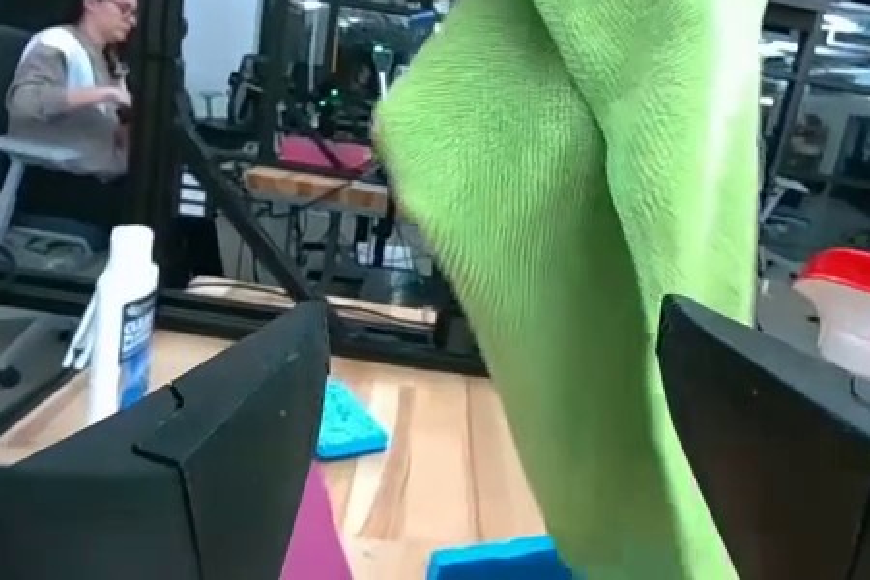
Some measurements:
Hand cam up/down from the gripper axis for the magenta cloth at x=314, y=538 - Down
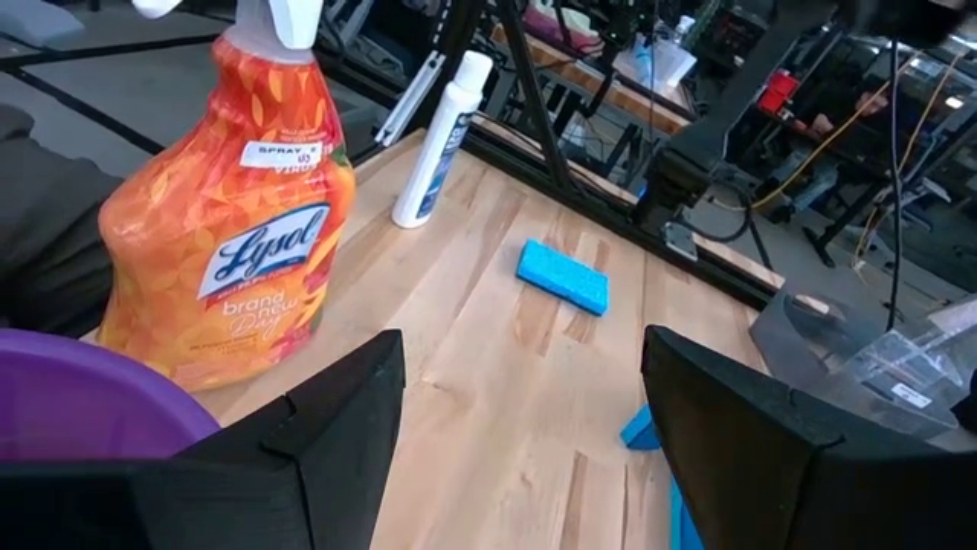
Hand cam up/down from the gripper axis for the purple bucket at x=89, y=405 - Down
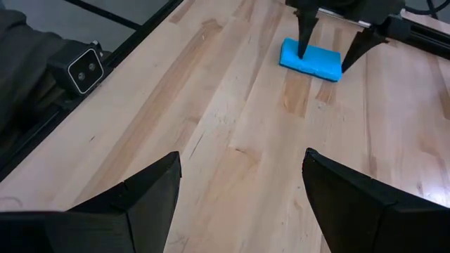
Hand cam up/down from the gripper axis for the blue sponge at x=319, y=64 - Up
